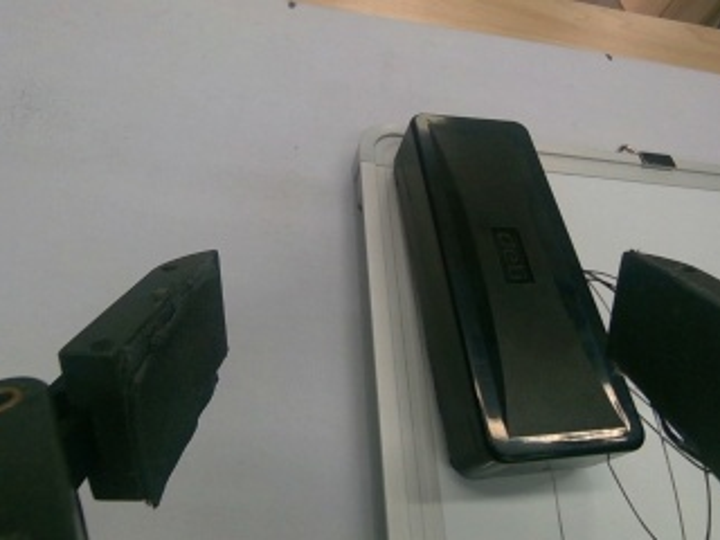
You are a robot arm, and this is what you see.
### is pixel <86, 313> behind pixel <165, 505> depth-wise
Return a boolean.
true

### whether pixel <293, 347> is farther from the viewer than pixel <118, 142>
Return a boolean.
false

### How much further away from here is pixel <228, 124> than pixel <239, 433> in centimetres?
Roughly 6.5 cm farther from the camera.

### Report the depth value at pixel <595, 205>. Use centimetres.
22.3 cm, roughly.

